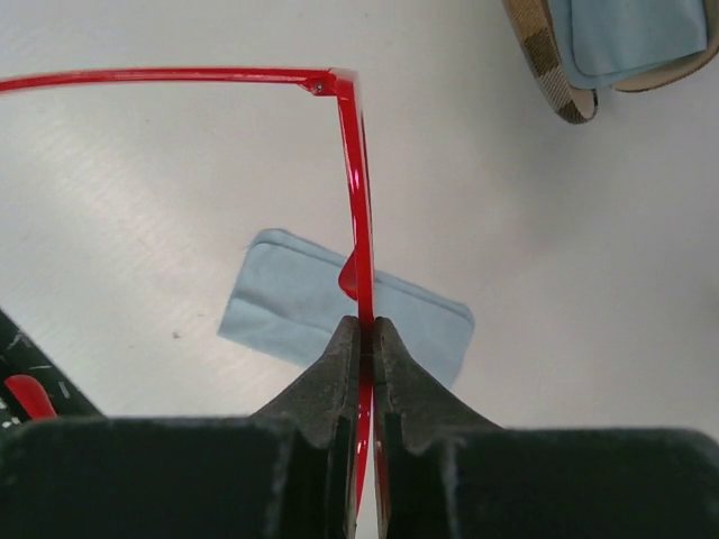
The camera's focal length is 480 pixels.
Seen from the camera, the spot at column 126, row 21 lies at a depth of 23.8 cm.
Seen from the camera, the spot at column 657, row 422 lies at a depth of 29.5 cm.
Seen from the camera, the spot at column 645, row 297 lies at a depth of 27.4 cm.
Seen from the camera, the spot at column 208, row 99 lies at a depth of 24.7 cm.
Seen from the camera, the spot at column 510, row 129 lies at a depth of 25.1 cm.
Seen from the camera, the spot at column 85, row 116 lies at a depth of 25.0 cm.
